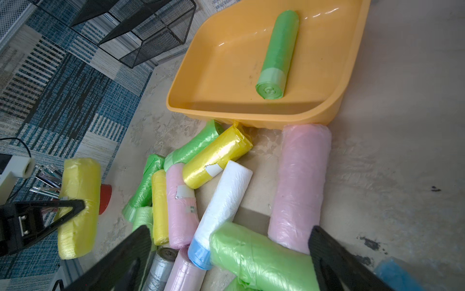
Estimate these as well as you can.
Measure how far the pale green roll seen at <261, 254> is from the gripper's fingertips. 111 millimeters
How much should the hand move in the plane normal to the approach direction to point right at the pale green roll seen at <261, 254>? 34 millimeters right, then 94 millimeters down
